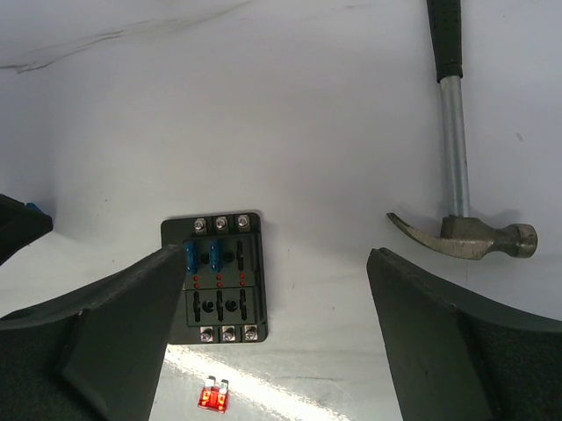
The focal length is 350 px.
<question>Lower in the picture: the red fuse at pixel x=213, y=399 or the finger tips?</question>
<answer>the red fuse at pixel x=213, y=399</answer>
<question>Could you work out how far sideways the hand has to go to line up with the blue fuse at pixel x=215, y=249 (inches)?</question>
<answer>1.4 to the left</answer>
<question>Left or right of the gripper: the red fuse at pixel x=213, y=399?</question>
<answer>left</answer>
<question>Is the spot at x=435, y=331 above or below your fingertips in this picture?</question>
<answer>below</answer>
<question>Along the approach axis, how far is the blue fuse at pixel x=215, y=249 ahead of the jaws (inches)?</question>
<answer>1.4</answer>
